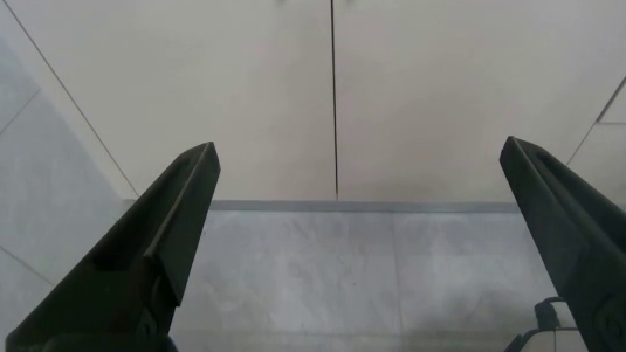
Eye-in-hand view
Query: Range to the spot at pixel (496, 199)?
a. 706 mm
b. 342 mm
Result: a.
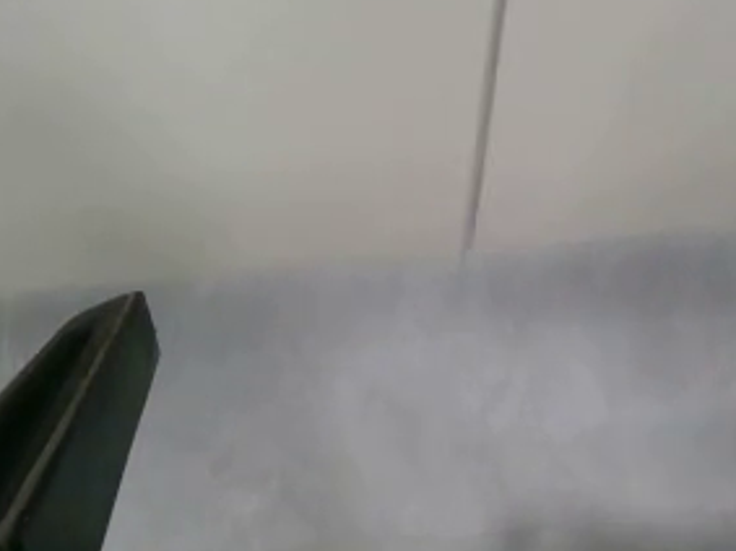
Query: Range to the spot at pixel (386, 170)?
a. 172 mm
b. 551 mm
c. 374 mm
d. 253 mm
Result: b.
